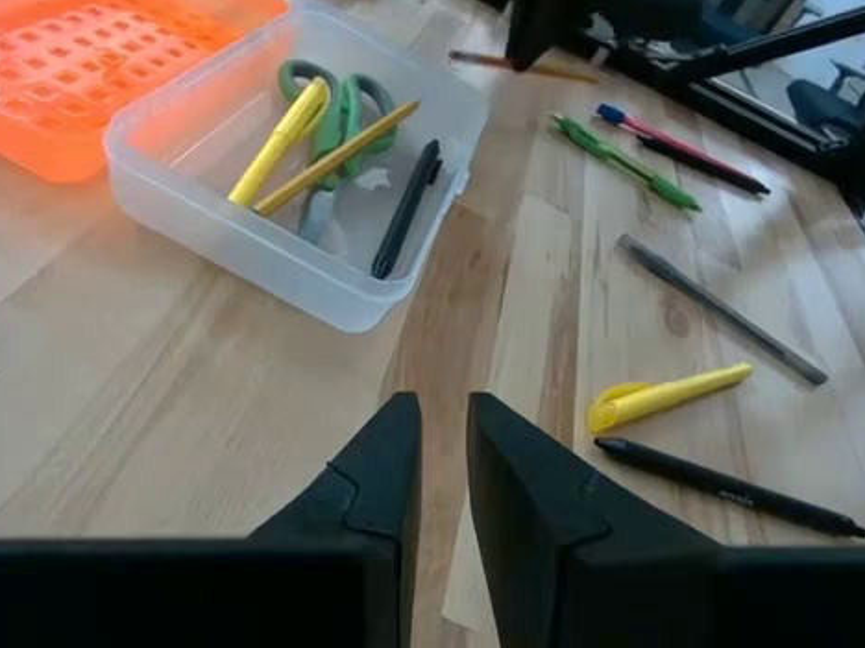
What's the distance to the yellow marker at (270,141) from the camera position? Roughly is fine. Tell me briefly.

29 centimetres.

I need to know whether the black pen at (407,204) is less than 17 centimetres from the hand's fingertips.

no

To center the gripper's aim on the yellow marker at (270,141), which vertical direction in the camera picture? Tell me briefly.

Up, toward the yellow marker at (270,141).

Could you work out how far sideways the hand needs to shift to line up with the yellow marker at (270,141)? Roughly is fine. Tell me briefly.

7 centimetres left, approximately.

